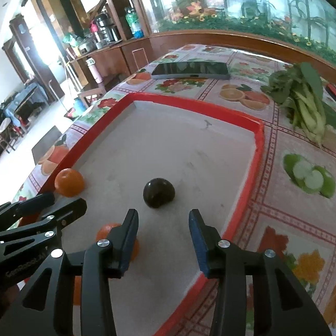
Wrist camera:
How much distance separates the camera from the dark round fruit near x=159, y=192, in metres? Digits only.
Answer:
0.133
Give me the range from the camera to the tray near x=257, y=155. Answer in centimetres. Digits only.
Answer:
12.3
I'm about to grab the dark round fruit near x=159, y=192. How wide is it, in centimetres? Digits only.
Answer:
2.9
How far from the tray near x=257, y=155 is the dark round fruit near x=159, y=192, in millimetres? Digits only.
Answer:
94
